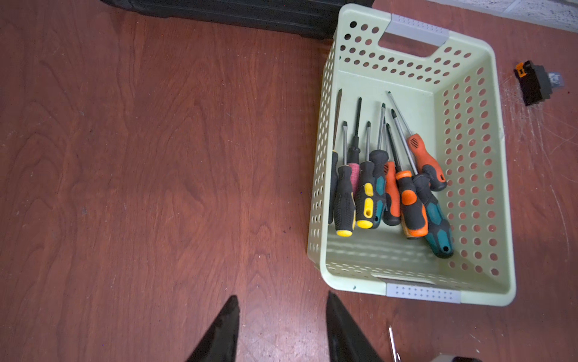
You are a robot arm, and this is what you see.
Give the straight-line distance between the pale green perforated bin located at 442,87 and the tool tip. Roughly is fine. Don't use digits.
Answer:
Sixteen inches.
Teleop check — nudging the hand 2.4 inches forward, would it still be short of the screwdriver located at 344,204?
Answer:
Yes.
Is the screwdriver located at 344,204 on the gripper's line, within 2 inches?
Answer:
No.
